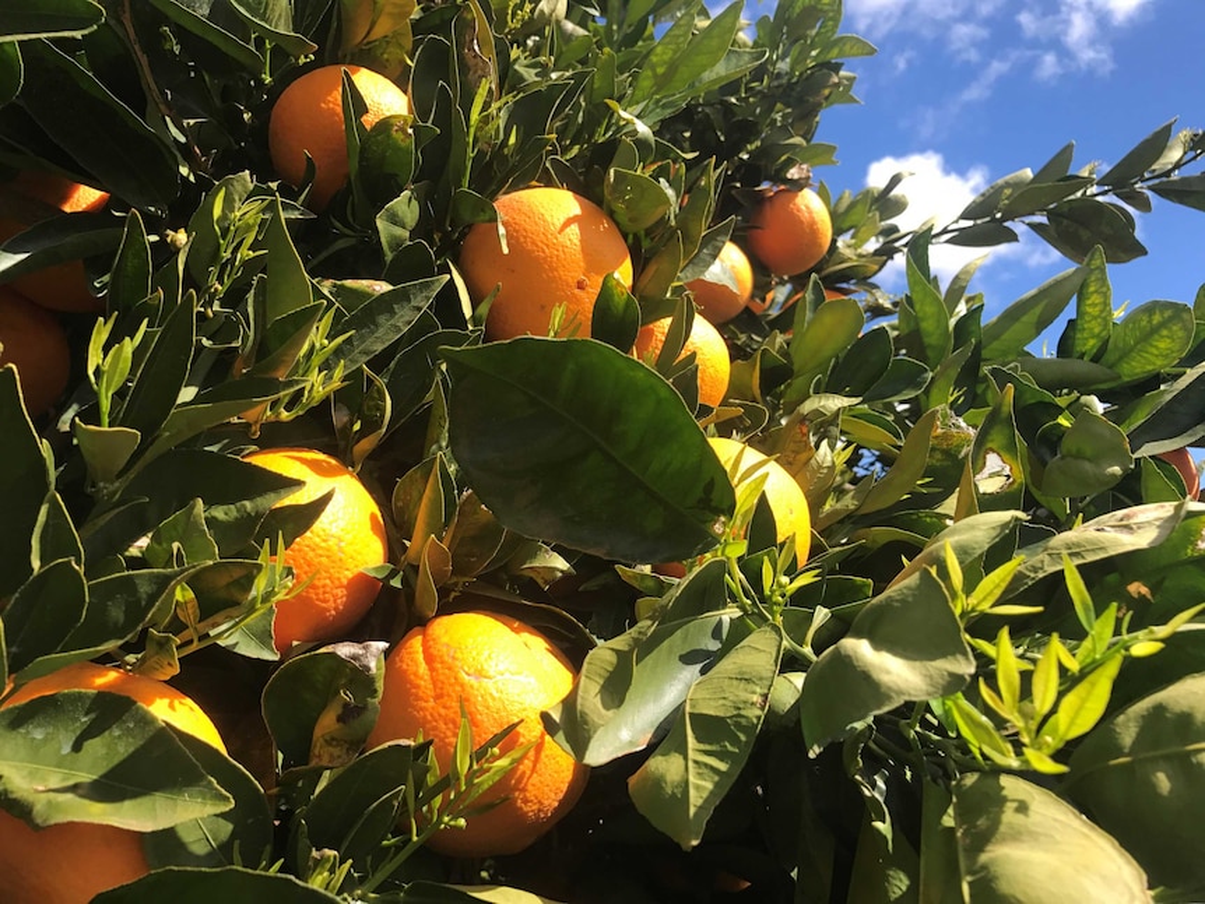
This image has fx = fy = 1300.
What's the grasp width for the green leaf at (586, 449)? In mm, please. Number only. 60
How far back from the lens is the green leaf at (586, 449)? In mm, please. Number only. 388
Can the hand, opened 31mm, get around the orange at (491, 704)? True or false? false
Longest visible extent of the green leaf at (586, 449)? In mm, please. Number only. 97
